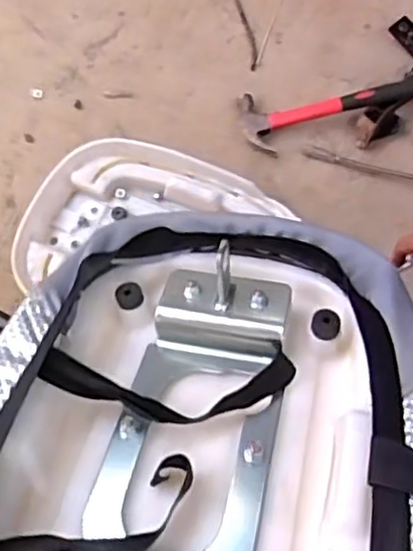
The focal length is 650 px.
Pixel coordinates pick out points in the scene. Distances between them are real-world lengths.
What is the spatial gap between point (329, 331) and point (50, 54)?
70.6 centimetres

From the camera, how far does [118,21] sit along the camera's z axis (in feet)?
3.16

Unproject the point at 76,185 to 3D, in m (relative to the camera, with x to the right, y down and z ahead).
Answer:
(-0.173, -0.120, 0.863)

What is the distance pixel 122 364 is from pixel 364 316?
172 millimetres

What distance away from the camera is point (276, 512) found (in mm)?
392

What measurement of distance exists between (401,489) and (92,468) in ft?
0.61

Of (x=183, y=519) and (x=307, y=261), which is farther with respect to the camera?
(x=307, y=261)

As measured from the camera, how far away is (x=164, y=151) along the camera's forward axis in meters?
0.84

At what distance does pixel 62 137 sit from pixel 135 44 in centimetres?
18.4

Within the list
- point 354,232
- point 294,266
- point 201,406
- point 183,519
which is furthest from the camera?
point 354,232

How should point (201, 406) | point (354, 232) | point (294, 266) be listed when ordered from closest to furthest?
point (201, 406) < point (294, 266) < point (354, 232)

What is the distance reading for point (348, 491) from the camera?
0.38 m

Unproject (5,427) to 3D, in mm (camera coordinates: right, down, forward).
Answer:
(-119, 89, 398)

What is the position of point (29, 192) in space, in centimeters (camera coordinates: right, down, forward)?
(-24.4, -11.5, 89.2)

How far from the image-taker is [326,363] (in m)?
0.45

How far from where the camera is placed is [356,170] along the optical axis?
871 millimetres

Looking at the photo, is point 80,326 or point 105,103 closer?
point 80,326

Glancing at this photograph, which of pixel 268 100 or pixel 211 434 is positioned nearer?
pixel 211 434

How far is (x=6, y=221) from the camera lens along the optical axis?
87.9 cm

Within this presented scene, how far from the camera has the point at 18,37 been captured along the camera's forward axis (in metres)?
0.97

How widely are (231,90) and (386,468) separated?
673mm

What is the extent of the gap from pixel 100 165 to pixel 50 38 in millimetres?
263

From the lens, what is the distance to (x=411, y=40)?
0.92 m
